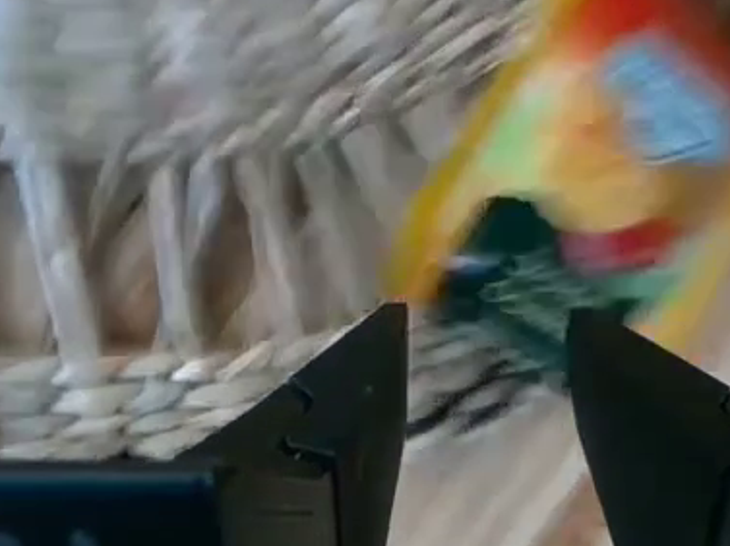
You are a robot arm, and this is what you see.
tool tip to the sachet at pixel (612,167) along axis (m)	0.018
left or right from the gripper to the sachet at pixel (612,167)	right
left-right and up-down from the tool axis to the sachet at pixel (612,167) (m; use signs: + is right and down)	0.022, -0.026
